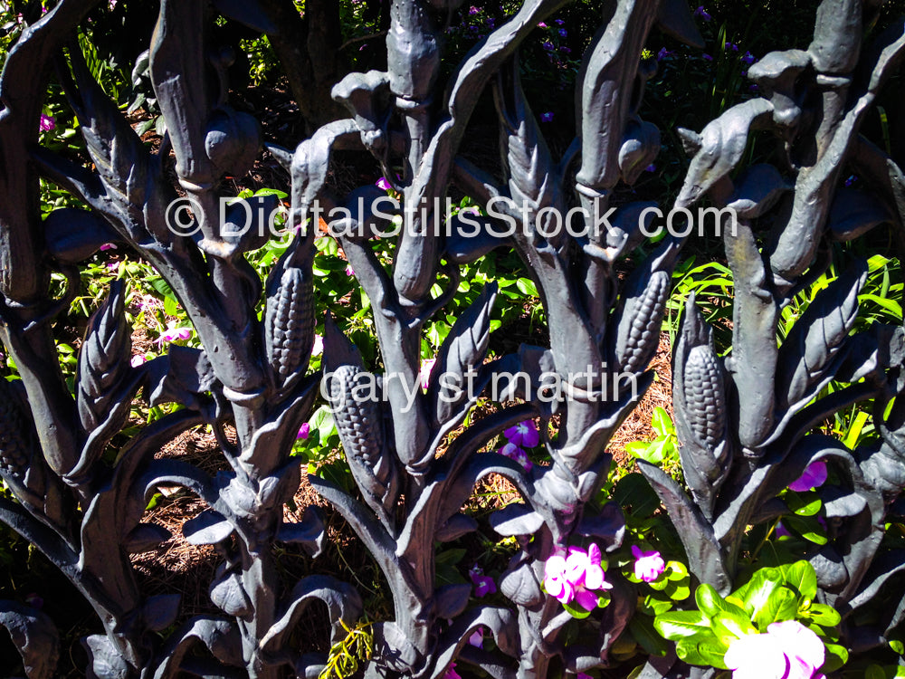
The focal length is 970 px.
Euclidean the corn cob at pixel (363, 439)–the purple flower at pixel (576, 576) (centimeters): 23.1
depth to the purple flower at pixel (576, 576) (centimeters): 86.8
3D dist the spot at (756, 180) to the spot at (871, 181) (centimeters): 10.5
